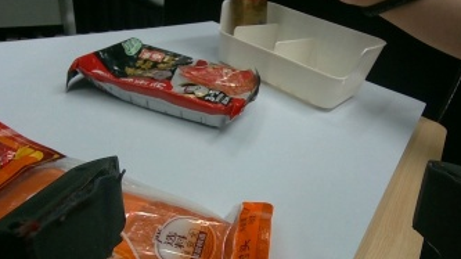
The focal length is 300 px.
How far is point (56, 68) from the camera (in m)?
0.37
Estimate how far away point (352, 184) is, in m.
0.29
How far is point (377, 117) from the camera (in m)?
0.45
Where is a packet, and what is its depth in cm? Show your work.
Position in the image: (194, 89)
Endpoints: (80, 58), (251, 102)
Size in pixels = √((251 − 80)² + (102 − 58)²) = 177 px
Real size ≈ 19.3 cm
Depth = focal length × real size ÷ size in pixels = 300 × 19.3 ÷ 177 = 32.7 cm
